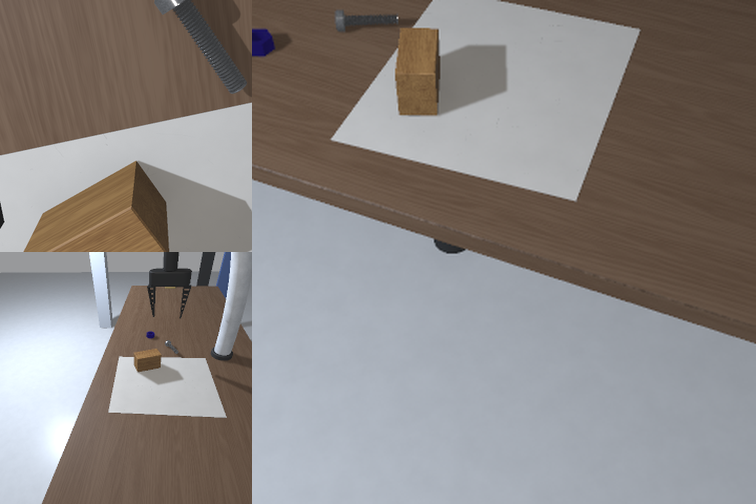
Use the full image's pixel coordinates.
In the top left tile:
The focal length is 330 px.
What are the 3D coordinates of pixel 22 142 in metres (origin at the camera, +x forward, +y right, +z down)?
(0.297, -0.087, 0.013)

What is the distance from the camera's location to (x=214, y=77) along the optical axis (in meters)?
0.262

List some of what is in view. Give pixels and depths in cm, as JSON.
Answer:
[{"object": "block", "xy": [98, 234], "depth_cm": 24.2}, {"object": "bolt", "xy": [200, 32], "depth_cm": 23.0}]

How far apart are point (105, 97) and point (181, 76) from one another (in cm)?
6.5

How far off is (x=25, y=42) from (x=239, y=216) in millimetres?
241

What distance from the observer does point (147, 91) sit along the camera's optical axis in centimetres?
27.2

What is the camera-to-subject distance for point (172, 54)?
0.258 m

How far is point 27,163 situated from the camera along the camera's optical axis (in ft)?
0.995

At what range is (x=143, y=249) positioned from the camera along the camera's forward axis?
245 millimetres

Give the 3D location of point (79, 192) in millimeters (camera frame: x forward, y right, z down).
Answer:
(311, -41, 59)

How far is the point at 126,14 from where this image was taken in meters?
0.250

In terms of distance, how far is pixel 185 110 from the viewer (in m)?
0.275

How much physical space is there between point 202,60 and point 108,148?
10.9cm

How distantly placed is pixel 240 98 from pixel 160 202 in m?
0.113

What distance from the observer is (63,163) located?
0.301 meters
